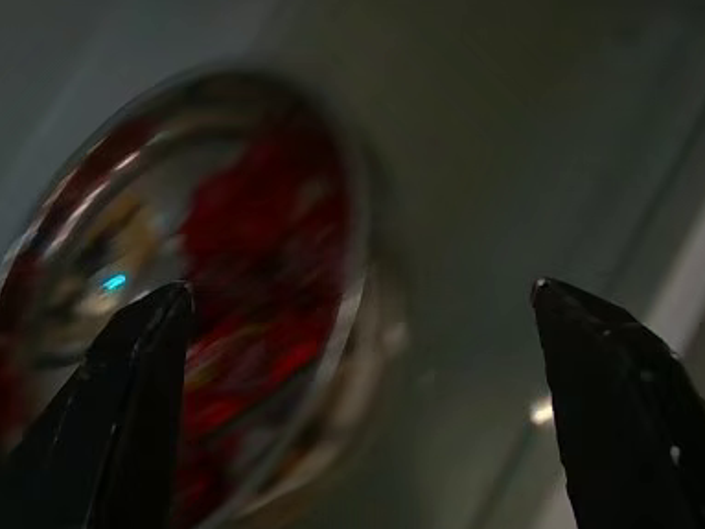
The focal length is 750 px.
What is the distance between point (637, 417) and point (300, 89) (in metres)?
0.183

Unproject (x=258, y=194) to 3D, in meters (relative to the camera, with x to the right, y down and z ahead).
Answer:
(-0.031, -0.023, 0.247)

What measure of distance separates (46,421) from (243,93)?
192mm

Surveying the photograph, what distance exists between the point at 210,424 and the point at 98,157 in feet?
0.371

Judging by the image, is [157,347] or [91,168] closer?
[157,347]

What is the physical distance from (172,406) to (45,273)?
197 mm

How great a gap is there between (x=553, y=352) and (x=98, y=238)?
0.203m

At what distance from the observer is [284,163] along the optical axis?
245mm

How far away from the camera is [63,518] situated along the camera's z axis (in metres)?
0.067

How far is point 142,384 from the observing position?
82 millimetres

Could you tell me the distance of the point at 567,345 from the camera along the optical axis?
0.099 m

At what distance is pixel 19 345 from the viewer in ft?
0.863

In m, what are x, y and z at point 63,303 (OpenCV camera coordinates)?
(-0.103, 0.014, 0.265)

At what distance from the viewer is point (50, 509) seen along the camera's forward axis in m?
0.068

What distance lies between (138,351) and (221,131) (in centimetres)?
18.3

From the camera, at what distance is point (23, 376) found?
259 millimetres

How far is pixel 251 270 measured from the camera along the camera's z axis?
0.237 meters

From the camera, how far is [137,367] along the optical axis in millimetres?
83

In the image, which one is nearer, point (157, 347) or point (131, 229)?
point (157, 347)

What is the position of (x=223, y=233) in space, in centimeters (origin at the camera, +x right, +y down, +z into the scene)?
(-4.3, -1.0, 24.6)
